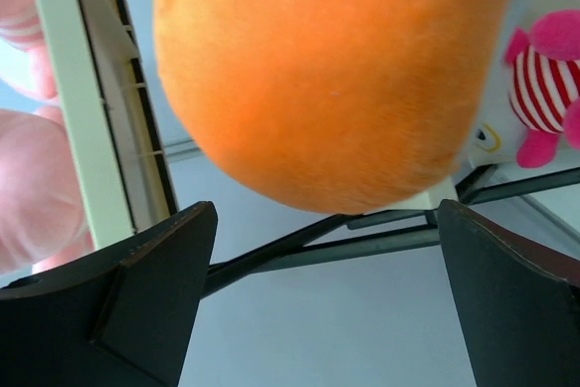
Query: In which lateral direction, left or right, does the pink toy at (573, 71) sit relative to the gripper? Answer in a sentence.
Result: I'd say right.
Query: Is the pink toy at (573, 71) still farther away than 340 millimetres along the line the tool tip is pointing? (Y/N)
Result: N
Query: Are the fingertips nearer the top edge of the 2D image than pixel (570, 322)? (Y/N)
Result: Y.
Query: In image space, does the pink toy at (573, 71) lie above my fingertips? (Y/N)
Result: Y.
